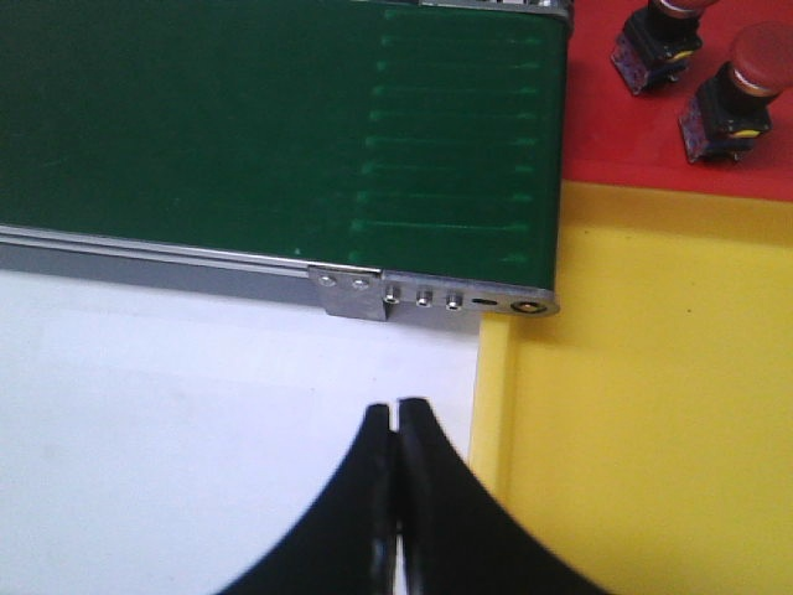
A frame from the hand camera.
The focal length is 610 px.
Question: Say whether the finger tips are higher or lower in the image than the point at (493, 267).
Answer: Lower

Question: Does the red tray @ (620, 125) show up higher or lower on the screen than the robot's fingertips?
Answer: Higher

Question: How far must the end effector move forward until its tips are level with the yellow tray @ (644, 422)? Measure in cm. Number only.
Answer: 16.9

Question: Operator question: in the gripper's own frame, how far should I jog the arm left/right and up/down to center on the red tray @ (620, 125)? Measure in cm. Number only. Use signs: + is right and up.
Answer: 13.2, 3.0

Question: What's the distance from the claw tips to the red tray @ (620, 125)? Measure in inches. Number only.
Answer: 12.4

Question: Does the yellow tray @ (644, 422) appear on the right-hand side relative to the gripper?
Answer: Yes

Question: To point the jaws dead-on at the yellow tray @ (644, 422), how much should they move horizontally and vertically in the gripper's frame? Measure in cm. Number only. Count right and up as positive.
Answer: 12.3, -10.3

